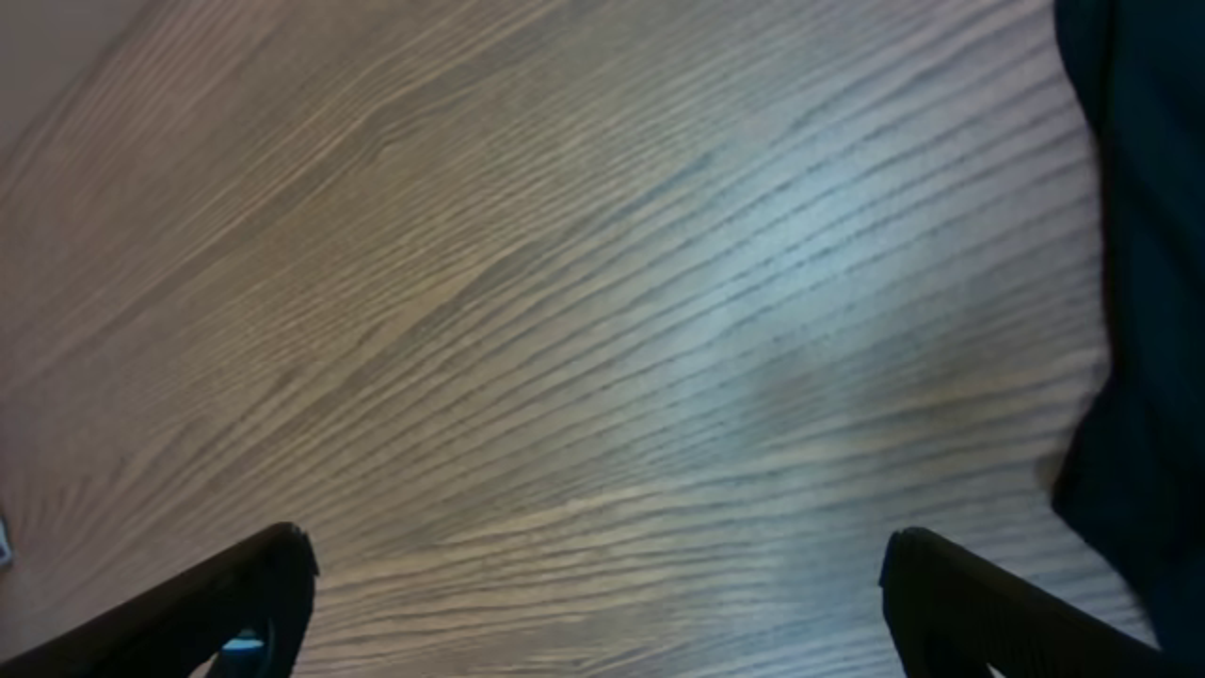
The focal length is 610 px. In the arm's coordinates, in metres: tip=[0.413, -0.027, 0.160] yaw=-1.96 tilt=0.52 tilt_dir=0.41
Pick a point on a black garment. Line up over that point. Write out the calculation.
Black garment: pixel (1132, 40)
Where the gripper would land: (754, 393)
Gap right in the image ~ 0.110 m
Gap up in the image ~ 0.116 m
Image right, in the arm's axes = (cos(yaw), sin(yaw)) = (cos(-1.96), sin(-1.96)) = (-0.379, -0.925)
Image up, in the arm's axes = (-sin(yaw), cos(yaw)) = (0.925, -0.379)
Move = gap right * image right + gap up * image up = 0.110 * (-0.379, -0.925) + 0.116 * (0.925, -0.379) = (0.066, -0.146) m
Target = tip + move = (0.413, -0.027) + (0.066, -0.146) = (0.479, -0.173) m
Distance to move = sqrt(0.066**2 + (-0.146)**2) = 0.160 m
Already lined up (within 0.02 m)? 0.160 >= 0.02, so no
